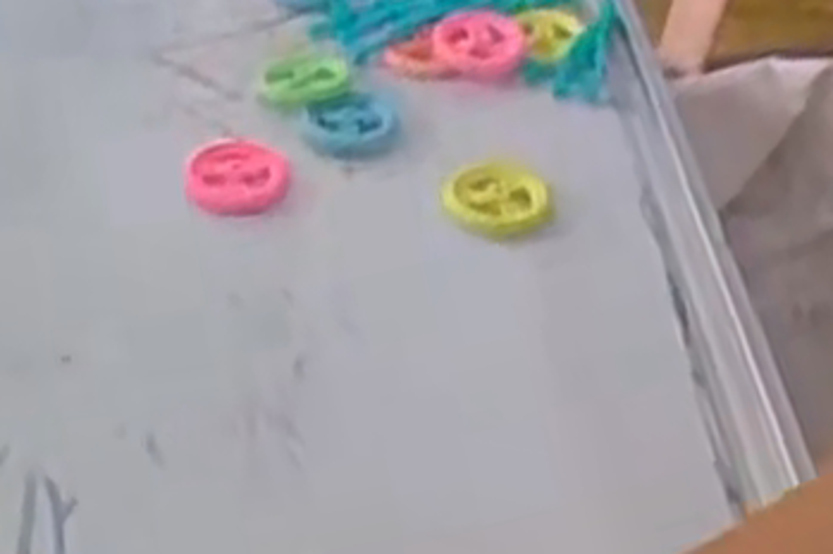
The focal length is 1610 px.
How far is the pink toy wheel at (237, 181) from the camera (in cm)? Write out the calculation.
Edges: (184, 176), (291, 176)
Actual size ~ 3.1 cm
Size in pixels = 291 - 184 = 107 px
Depth = focal length * actual size / size in pixels = 1610 * 3.1 / 107 = 46.6 cm
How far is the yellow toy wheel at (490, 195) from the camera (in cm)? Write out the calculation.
Edges: (442, 200), (553, 200)
Actual size ~ 3.2 cm
Size in pixels = 553 - 442 = 111 px
Depth = focal length * actual size / size in pixels = 1610 * 3.2 / 111 = 46.4 cm
